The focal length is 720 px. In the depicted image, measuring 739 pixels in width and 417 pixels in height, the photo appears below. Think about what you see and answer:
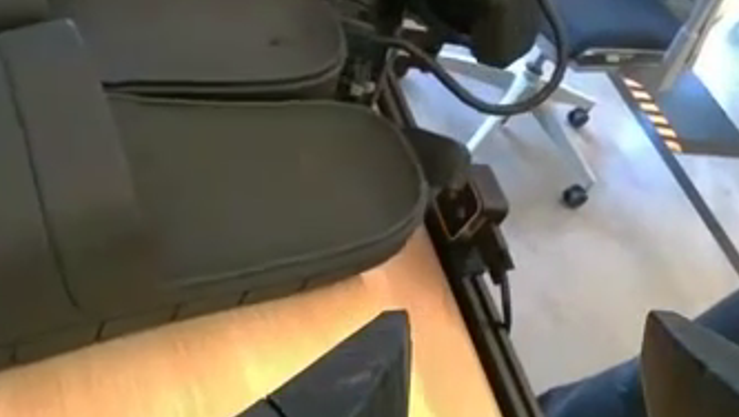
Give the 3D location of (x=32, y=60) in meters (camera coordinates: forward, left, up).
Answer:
(0.229, 0.101, 0.045)

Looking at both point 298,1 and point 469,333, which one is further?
point 469,333

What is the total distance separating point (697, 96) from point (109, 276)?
2984 mm

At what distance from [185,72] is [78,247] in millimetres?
99

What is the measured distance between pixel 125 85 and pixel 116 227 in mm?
79

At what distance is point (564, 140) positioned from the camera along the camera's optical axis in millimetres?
2123

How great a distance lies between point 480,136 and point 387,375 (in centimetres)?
196.8

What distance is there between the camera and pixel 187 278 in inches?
9.57

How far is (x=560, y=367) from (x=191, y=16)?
1.48 metres

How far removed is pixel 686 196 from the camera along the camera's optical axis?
2299 millimetres

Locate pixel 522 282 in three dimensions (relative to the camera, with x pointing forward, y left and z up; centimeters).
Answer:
(174.7, -38.2, -18.4)

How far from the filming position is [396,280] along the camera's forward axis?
50.0 centimetres

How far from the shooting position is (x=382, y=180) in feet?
0.97

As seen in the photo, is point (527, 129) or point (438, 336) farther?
point (527, 129)

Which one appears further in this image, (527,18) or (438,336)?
(438,336)

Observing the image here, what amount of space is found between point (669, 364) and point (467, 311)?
1.398 feet

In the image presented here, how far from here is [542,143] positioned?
2.17 metres

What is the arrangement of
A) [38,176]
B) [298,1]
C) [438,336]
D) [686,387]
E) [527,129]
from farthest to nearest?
[527,129], [438,336], [298,1], [38,176], [686,387]

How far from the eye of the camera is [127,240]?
0.725 ft

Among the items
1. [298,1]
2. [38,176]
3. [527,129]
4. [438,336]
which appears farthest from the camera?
[527,129]

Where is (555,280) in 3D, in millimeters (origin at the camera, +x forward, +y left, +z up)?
(1798, -479, -185)

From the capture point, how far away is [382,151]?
30.6 cm

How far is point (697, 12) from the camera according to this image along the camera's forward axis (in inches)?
62.89
